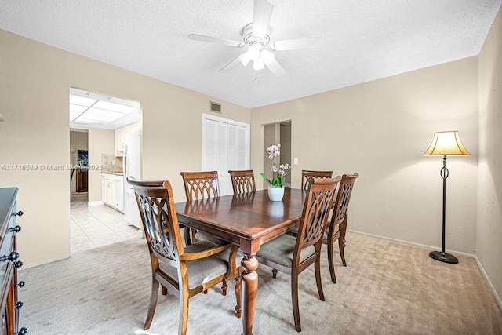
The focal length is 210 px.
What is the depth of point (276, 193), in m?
2.107
